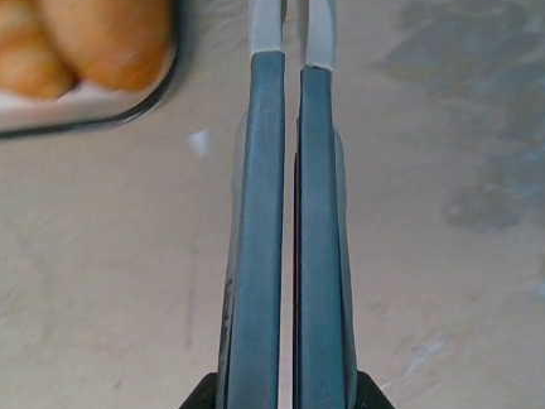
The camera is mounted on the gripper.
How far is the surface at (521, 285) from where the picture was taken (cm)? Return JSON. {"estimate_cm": 23.8}
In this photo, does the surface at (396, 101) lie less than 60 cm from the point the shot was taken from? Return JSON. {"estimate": true}
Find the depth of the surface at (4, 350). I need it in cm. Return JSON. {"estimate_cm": 26.4}
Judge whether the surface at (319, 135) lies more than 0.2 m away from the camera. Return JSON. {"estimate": false}
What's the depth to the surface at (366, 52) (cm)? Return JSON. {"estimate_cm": 26.6}
